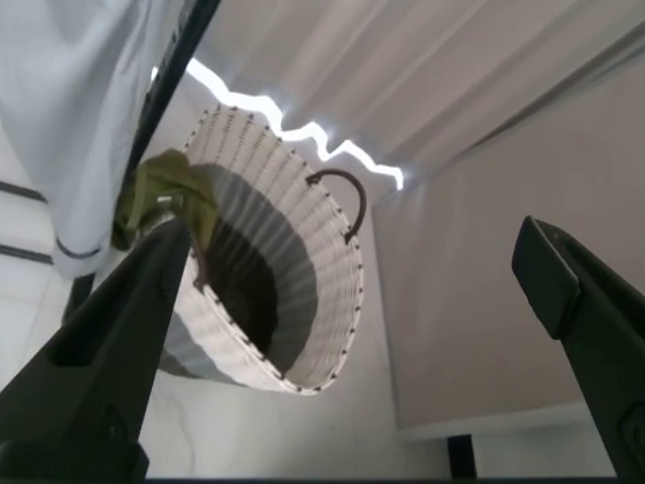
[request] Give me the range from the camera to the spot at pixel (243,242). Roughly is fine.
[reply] 107 cm
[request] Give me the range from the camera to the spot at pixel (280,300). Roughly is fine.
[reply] 103 cm
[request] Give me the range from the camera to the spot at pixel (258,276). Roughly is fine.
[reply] 109 cm
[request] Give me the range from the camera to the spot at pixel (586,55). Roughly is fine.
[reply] 124 cm
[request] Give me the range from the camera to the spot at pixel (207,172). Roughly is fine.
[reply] 95 cm
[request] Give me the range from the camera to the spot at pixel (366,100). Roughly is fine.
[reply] 145 cm
